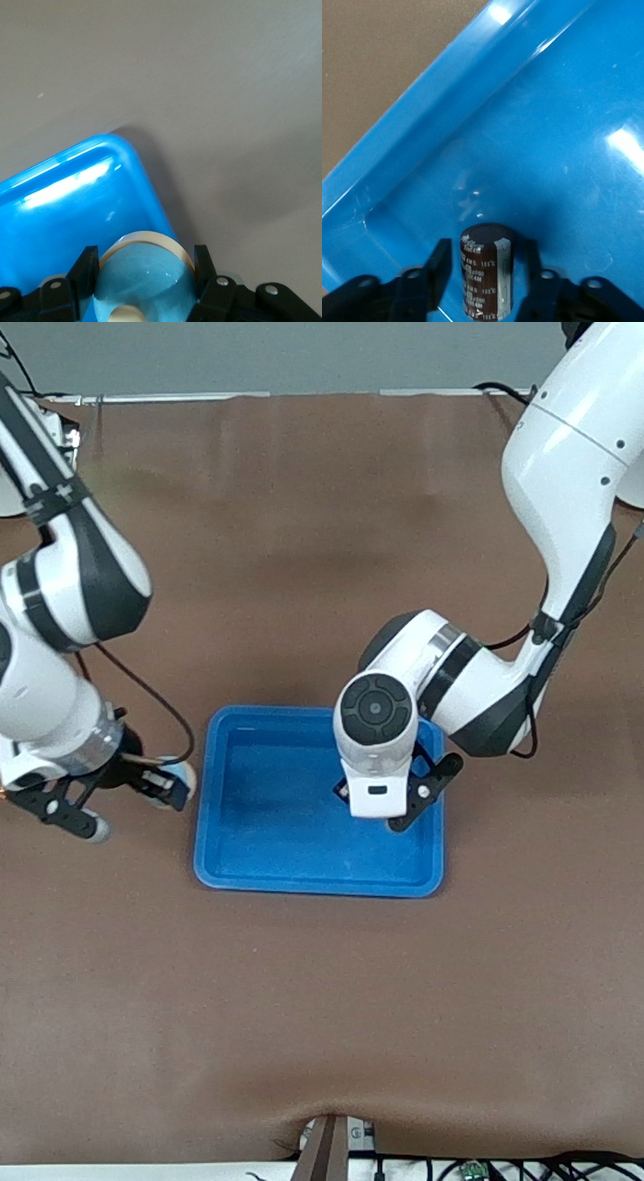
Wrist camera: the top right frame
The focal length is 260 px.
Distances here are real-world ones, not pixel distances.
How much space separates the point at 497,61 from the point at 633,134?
0.08 metres

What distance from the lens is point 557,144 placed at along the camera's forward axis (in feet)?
0.44

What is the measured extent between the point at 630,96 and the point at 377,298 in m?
0.15

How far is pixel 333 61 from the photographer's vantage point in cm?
15.9

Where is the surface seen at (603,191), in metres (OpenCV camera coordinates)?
(0.065, 0.016, 0.135)

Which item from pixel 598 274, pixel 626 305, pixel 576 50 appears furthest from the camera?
pixel 598 274

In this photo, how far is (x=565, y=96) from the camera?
0.13m

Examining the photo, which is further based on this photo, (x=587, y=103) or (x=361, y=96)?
(x=361, y=96)

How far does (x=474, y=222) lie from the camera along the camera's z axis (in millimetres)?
155

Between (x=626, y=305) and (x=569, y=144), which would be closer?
(x=626, y=305)

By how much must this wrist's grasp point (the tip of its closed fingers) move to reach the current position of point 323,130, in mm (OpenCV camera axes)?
(-103, -83, 6)

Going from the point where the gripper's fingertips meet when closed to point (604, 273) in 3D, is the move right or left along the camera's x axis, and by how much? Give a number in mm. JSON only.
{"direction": "right", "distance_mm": 68}

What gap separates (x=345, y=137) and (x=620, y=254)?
178 mm

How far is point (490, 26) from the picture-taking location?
0.10 m

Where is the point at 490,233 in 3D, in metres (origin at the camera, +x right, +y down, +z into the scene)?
(0.004, 0.038, 0.135)

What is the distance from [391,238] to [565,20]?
0.524ft

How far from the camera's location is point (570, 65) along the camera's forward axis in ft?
0.41

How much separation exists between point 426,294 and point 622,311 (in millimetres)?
72

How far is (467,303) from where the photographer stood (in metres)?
0.13

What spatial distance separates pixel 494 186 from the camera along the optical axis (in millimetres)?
147

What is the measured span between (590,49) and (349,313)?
0.15 meters

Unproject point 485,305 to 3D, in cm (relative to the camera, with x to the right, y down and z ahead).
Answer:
(0.2, 7.3, 12.9)

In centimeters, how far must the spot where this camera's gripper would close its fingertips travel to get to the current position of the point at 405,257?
5.4

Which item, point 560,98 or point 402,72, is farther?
point 402,72

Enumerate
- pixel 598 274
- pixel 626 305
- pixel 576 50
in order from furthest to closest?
pixel 598 274 > pixel 576 50 > pixel 626 305

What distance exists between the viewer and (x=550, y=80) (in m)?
0.13
